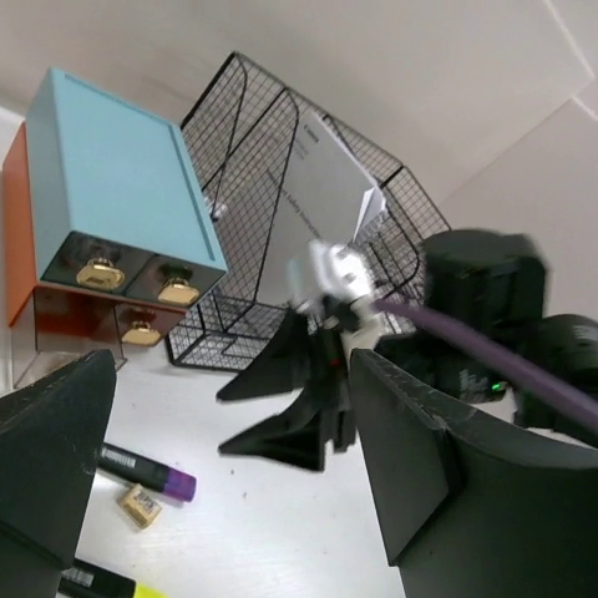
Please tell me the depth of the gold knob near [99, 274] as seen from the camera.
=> 16.2 in.
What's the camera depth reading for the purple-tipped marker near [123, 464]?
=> 17.2 in.
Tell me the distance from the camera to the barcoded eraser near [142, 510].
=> 16.7 in.
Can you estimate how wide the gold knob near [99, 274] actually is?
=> 1.5 in.
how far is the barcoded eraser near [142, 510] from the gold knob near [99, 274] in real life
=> 8.2 in.
